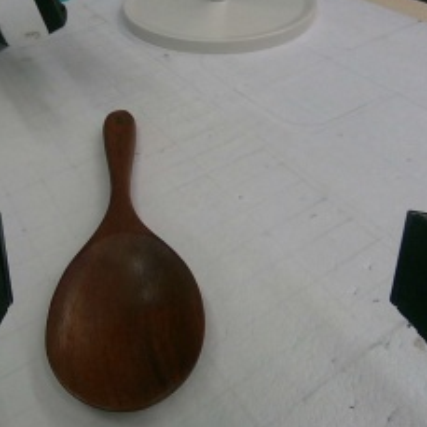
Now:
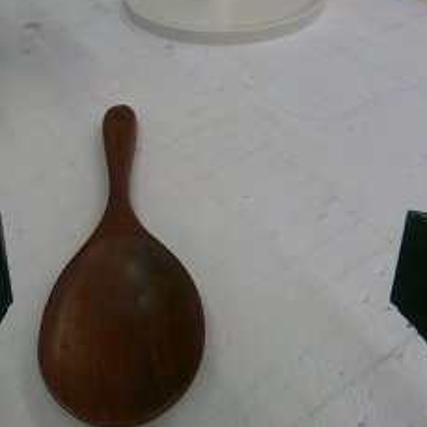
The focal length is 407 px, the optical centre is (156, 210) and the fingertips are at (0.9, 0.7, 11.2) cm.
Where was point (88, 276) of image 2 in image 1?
[92, 272]
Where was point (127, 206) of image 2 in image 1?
[129, 205]
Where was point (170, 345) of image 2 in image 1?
[172, 335]
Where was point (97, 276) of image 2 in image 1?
[101, 272]
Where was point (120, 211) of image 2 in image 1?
[121, 210]
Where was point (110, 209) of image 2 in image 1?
[112, 209]
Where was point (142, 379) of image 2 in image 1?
[146, 366]
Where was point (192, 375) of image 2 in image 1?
[193, 363]
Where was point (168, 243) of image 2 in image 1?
[169, 240]
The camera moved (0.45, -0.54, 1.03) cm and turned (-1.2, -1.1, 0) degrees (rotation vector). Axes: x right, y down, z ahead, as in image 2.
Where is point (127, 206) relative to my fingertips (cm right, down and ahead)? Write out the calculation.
In image 1: (129, 205)
Lens distortion: small, but the point shifts too little to triangulate reliably
Depth ≈ 22.5 cm
Right of the camera = (x − centre x) × depth ÷ focal length = (127 − 156) × 22.5 ÷ 407 = -1.6 cm
Down from the camera = (y − centre y) × depth ÷ focal length = (206 − 210) × 22.5 ÷ 407 = -0.2 cm
From the fingertips = (right, down, depth) − fingertips = (-1.6, -0.2, 22.5) − (0.9, 0.7, 11.2) = (-2.5, -0.9, 11.3) cm
Between the fingers? no
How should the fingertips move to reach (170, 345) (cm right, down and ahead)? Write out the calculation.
In image 1: (172, 335)
Lens distortion: small
Without the rotation = (172, 335) rotated by (1.2, 1.1, 0) degrees = (180, 326)
Parallax in y = 326 − 345 = -19 px
Pixels from centre = 326 − 210 = 116 px
Depth = (focal length × move down − pixels from centre × move ahead) ÷ parallax = (407 × (-0.54) − 116 × 1.03) ÷ (-19) = (-219.78 − 119.48) ÷ (-19) = -339.26 ÷ (-19) = 17.9 cm
Right of the camera = (x − centre x) × depth ÷ focal length = (170 − 156) × 17.9 ÷ 407 = 0.6 cm
Down from the camera = (y − centre y) × depth ÷ focal length = (345 − 210) × 17.9 ÷ 407 = 5.9 cm
From the fingertips = (right, down, depth) − fingertips = (0.6, 5.9, 17.9) − (0.9, 0.7, 11.2) = (-0.3, 5.2, 6.7) cm
Between the fingers? no
